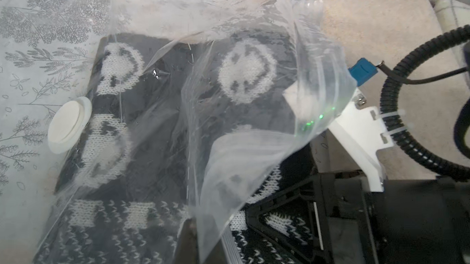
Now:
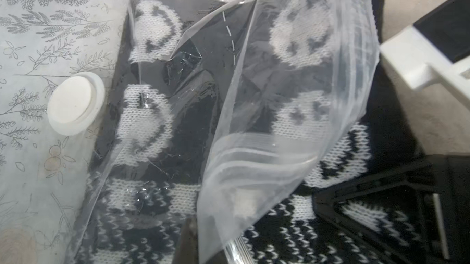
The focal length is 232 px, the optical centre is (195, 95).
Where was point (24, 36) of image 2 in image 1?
[29, 69]
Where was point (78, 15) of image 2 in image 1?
[77, 52]
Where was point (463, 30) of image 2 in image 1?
moved
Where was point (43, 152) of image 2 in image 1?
[42, 173]
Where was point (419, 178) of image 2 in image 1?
moved
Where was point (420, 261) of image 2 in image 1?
moved
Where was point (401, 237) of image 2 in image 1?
moved
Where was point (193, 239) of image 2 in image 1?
on the gripper
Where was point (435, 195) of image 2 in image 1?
moved
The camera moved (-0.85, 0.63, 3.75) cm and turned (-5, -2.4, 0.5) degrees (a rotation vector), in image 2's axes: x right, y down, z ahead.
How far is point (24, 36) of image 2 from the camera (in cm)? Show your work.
In image 1: (29, 69)
Lens distortion: small
With the camera's turn undone = (29, 69) rotated by (5, 2.4, -0.5) degrees = (41, 51)
Parallax in x = 41 - 24 = 17 px
Pixels from centre = 41 - 195 = -154 px
Depth = (focal length * move right - pixels from centre * move ahead) / parallax = (232 * (-0.85) - (-154) * 3.75) / 17 = (-197.2 - (-577.5)) / 17 = 380.3 / 17 = 22.4 cm
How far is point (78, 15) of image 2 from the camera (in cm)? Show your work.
In image 1: (77, 52)
Lens distortion: small, but non-square pixels can throw off triangulation
Depth by eye: about 24.4 cm
